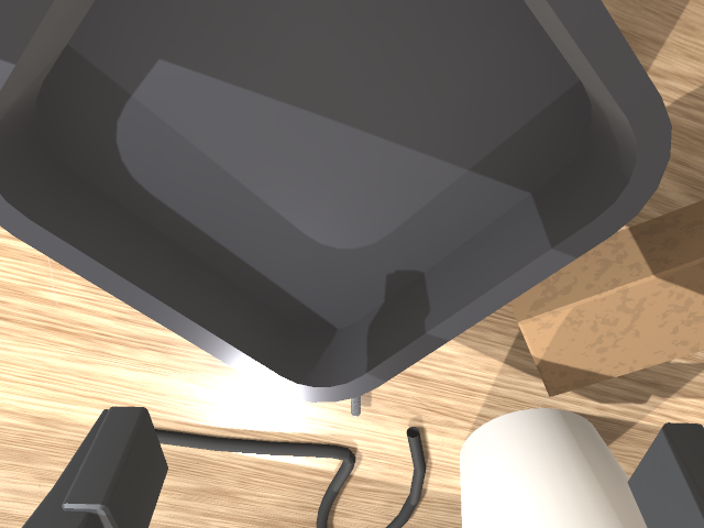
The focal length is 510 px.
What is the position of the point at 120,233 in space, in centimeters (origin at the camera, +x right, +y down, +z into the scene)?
(-6.5, -0.8, 14.1)

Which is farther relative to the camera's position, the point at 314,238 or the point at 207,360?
the point at 207,360

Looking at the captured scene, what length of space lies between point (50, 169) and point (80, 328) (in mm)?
69

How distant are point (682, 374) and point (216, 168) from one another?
19.1 centimetres

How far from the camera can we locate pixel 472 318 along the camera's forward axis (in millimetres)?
142

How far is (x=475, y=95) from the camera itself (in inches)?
5.15

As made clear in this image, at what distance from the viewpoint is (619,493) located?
0.18 meters

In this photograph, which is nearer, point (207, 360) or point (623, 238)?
point (623, 238)

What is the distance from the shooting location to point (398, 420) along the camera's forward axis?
0.21 meters

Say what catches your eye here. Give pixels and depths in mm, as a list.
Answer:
- box (619,304): 146 mm
- tray (321,165): 142 mm

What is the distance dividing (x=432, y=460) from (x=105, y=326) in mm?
151

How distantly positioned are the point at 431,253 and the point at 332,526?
0.18 metres

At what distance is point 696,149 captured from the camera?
14.3 cm

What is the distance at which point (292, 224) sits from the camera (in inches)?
6.04

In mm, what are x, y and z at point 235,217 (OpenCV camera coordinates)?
(-35, -14, 152)

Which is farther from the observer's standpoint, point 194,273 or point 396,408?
point 396,408

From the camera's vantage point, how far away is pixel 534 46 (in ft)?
0.41

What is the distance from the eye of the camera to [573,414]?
0.694 feet
